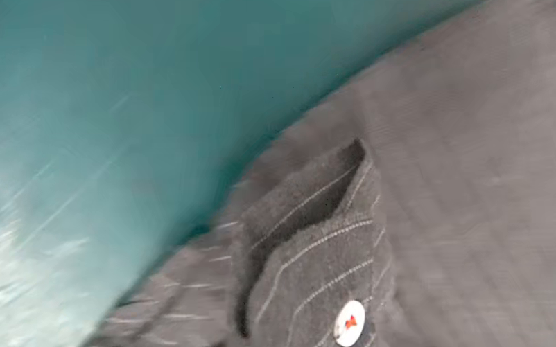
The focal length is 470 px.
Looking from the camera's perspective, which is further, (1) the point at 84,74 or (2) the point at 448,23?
(2) the point at 448,23

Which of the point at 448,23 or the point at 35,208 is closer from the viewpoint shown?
the point at 35,208

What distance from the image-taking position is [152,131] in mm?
148

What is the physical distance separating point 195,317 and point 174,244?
2.3 centimetres

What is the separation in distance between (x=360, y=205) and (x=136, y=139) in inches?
2.90

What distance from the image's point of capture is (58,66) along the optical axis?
14.0cm

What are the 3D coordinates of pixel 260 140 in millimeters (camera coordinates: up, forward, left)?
(10, 156, 6)

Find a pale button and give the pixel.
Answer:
[349,323]

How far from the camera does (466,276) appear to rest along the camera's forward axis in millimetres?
168

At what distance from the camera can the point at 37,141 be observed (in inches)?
5.53

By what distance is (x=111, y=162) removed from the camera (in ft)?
0.478

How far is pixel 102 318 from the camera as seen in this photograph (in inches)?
5.88

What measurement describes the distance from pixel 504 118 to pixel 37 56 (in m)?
0.155

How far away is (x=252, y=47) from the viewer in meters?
0.152

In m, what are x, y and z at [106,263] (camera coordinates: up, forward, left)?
(-0.028, 0.148, 0.055)

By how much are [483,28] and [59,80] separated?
0.143 meters

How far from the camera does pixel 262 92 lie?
15.5 centimetres
